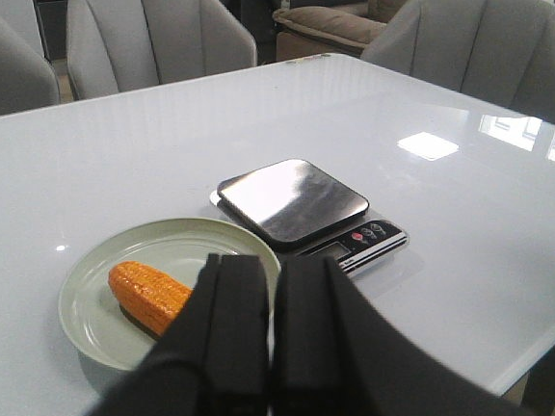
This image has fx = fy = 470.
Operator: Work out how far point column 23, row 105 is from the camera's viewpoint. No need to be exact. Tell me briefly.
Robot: That's 99 cm.
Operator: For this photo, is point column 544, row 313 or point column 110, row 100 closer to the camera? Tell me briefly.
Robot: Looks like point column 544, row 313.
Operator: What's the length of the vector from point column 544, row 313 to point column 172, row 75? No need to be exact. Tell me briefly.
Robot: Estimated: 105 cm.
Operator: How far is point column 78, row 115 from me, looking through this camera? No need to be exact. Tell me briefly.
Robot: Looks like 81 cm.
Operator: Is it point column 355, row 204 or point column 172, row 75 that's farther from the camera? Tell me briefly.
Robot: I'd go with point column 172, row 75.
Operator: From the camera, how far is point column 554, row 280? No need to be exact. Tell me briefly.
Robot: 50 cm from the camera.
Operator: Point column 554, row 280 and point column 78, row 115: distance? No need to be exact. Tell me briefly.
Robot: I'd say 74 cm.
